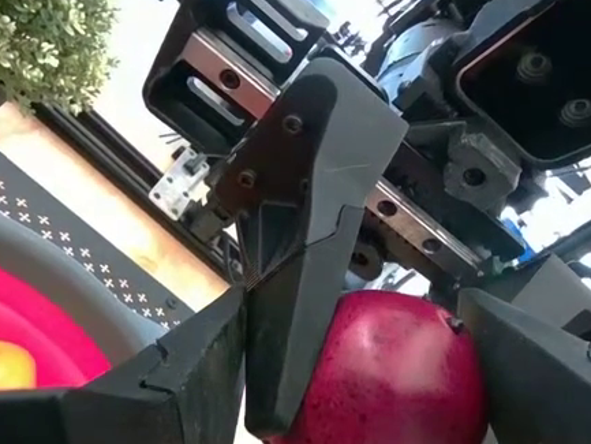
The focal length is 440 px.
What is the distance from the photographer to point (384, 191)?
0.448 feet

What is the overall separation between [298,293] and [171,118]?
0.080 m

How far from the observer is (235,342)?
3.54 inches

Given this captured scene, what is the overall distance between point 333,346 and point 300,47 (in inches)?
3.20

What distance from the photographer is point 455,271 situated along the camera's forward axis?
0.480ft

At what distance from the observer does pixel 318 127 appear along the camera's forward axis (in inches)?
4.40

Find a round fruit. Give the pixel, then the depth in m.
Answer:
(388, 379), 0.081 m

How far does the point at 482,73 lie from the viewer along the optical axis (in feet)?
0.403

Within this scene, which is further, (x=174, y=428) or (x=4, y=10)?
(x=4, y=10)

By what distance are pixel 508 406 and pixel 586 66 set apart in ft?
0.284

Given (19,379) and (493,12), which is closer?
(493,12)

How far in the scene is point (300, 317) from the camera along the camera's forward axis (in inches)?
3.51

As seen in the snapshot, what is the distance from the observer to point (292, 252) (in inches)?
3.89

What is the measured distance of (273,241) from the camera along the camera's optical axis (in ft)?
0.401

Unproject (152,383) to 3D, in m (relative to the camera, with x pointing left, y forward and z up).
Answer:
(0.020, 0.063, -0.023)

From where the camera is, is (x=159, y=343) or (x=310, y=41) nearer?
(x=159, y=343)

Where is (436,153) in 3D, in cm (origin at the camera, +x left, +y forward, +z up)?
(-4.3, 13.4, 2.1)

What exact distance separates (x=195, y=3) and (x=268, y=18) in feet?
0.062
